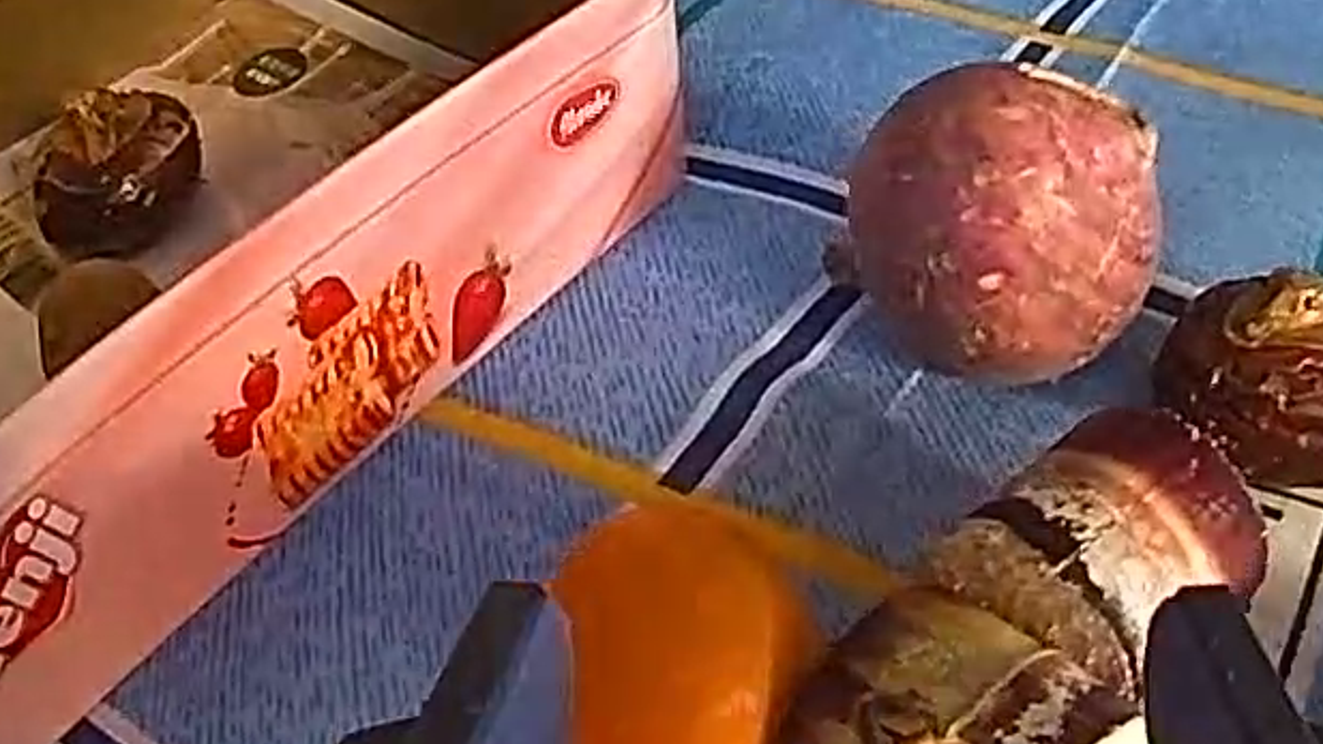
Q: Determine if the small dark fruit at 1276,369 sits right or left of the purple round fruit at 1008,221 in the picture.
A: right
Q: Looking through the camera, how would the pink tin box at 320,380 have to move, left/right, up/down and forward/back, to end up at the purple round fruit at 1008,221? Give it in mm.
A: right by 102 mm, up by 23 mm, forward by 1 mm
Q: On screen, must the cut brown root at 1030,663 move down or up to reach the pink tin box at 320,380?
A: up
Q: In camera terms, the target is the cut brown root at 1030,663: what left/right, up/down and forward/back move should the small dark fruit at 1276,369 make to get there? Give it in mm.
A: left by 43 mm, down by 28 mm, back by 50 mm
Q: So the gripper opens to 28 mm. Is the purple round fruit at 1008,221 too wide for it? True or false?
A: true
